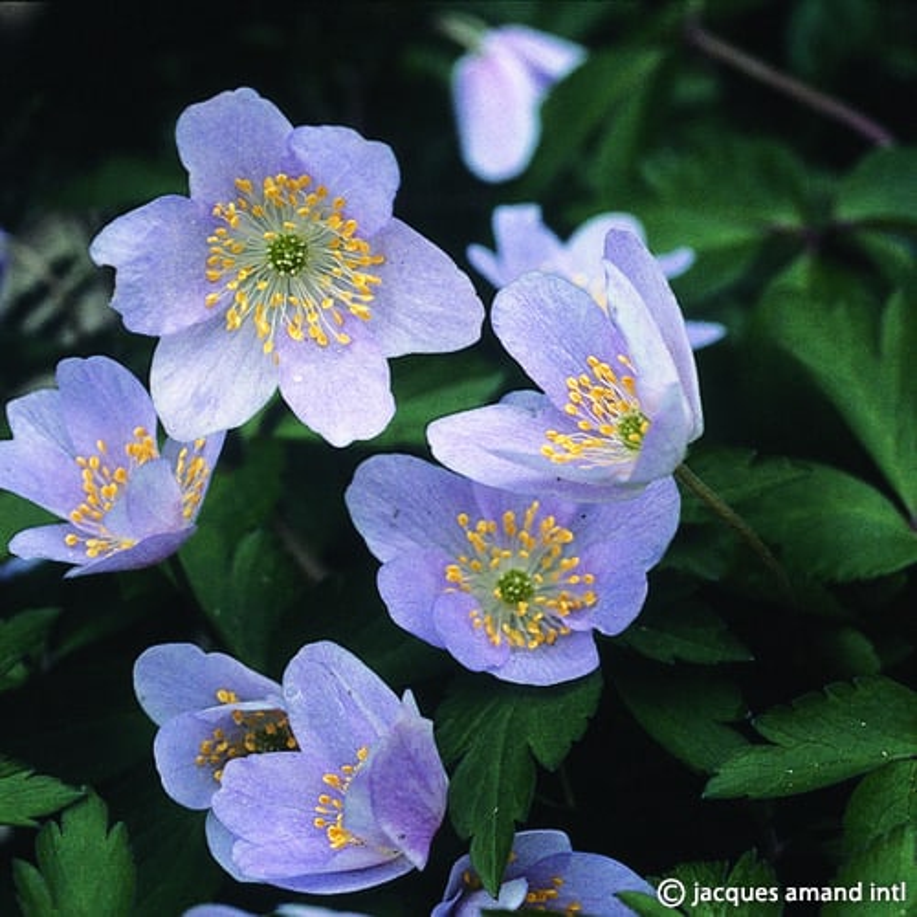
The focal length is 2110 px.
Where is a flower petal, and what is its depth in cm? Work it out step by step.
Position in the image: (657, 309)
Opposite edges: (613, 232), (701, 431)
Apparent size = sqrt((701 - 613)^2 + (431 - 232)^2) = 218 px
Real size: about 2.1 cm
Depth = focal length * real size / apparent size = 2110 * 2.1 / 218 = 20.3 cm
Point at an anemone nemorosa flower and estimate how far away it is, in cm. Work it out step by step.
Position in the image: (281, 276)
Opposite edges: (156, 198), (457, 349)
Apparent size = sqrt((457 - 156)^2 + (349 - 198)^2) = 337 px
Real size: about 3.4 cm
Depth = focal length * real size / apparent size = 2110 * 3.4 / 337 = 21.3 cm
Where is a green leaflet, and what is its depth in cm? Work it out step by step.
Position in the image: (505, 756)
Opposite edges: (472, 861), (536, 688)
Apparent size = sqrt((536 - 472)^2 + (861 - 688)^2) = 184 px
Real size: about 1.7 cm
Depth = focal length * real size / apparent size = 2110 * 1.7 / 184 = 19.5 cm
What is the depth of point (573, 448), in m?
0.20
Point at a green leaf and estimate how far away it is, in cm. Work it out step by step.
Position in the image: (424, 397)
Opposite edges: (279, 437), (501, 369)
Apparent size = sqrt((501 - 279)^2 + (437 - 369)^2) = 232 px
Real size: about 2.5 cm
Depth = focal length * real size / apparent size = 2110 * 2.5 / 232 = 22.7 cm
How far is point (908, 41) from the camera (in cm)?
34.5
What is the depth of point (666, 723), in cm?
20.3
